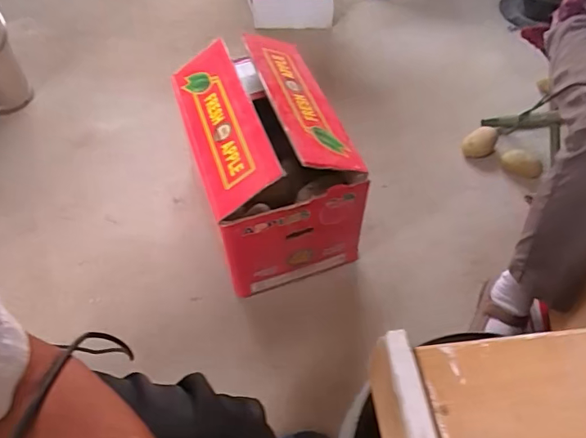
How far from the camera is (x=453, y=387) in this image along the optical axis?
0.398 m

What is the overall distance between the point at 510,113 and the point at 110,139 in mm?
1042

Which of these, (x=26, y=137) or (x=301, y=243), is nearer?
(x=301, y=243)

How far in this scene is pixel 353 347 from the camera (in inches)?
34.65

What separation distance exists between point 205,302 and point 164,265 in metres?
0.117

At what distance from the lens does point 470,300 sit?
95.7cm

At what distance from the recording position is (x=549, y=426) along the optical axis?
389mm

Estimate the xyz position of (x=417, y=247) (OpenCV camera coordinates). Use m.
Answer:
(0.271, 0.061, 1.042)

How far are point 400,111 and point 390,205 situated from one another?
0.238 meters

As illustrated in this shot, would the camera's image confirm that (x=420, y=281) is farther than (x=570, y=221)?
Yes

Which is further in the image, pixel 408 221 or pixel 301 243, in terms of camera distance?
pixel 408 221

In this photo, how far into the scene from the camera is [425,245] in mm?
1042

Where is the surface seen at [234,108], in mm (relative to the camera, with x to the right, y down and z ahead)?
(-101, -191, 824)

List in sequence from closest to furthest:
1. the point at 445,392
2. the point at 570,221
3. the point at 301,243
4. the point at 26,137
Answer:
the point at 445,392 < the point at 570,221 < the point at 301,243 < the point at 26,137

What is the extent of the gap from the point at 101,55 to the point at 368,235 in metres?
0.931

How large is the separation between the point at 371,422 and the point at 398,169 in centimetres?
70.7

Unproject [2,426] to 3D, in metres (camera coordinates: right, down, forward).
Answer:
(-0.173, 0.124, 0.286)

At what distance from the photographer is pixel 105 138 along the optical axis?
1225 millimetres

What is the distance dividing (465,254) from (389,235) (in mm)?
161

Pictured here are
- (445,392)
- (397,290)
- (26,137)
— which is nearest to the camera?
(445,392)

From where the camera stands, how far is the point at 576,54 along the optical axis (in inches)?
30.53

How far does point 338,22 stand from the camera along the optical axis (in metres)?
1.583

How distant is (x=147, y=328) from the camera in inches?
36.84
